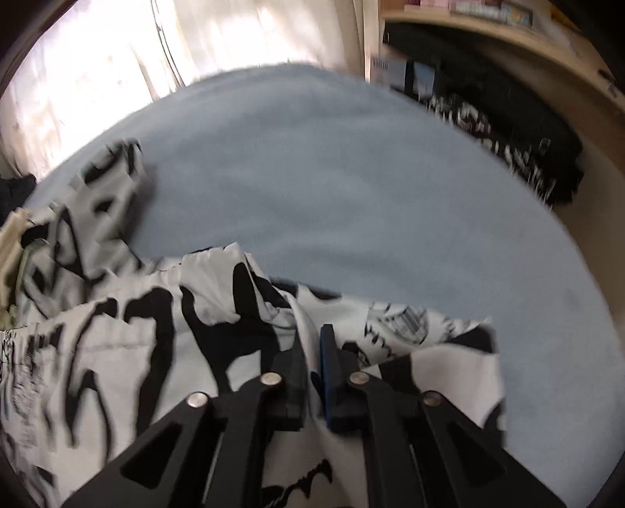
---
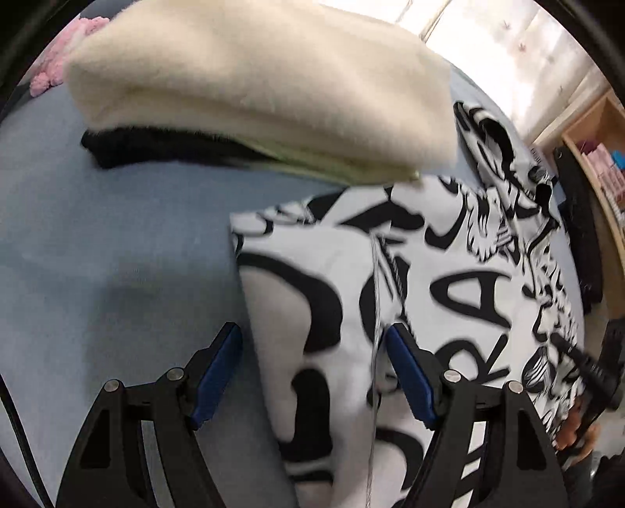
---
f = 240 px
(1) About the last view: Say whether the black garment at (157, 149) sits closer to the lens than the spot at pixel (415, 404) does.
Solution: Nope.
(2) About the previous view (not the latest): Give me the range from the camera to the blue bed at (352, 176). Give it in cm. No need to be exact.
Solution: About 20 centimeters.
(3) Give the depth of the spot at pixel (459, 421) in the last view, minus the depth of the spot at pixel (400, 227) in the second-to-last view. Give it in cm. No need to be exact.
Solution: -12 centimeters.
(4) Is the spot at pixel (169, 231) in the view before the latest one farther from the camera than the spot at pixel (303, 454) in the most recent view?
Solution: Yep.
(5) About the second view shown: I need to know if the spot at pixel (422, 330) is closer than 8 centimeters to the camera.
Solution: Nope.
